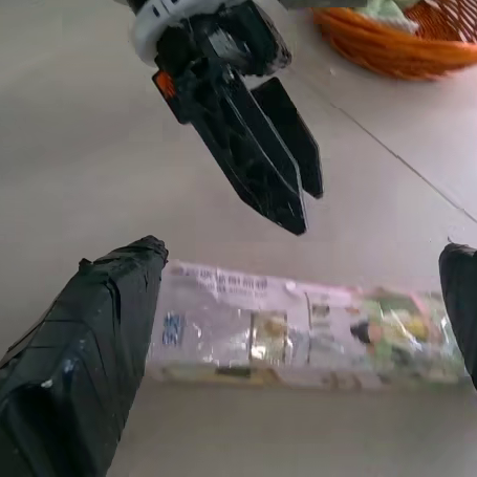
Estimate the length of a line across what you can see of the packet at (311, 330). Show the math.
True span ≈ 5.9 cm
Edge pixels: (305, 387), (317, 284)
Apparent span = sqrt((317 - 305)^2 + (387 - 284)^2) = 104 px
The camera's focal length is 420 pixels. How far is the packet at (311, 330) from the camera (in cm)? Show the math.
Depth = focal length * true span / apparent span = 420 * 5.9 / 104 = 23.8 cm
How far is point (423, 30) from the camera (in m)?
0.473
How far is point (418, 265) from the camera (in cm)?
31.3
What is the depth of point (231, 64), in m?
0.193
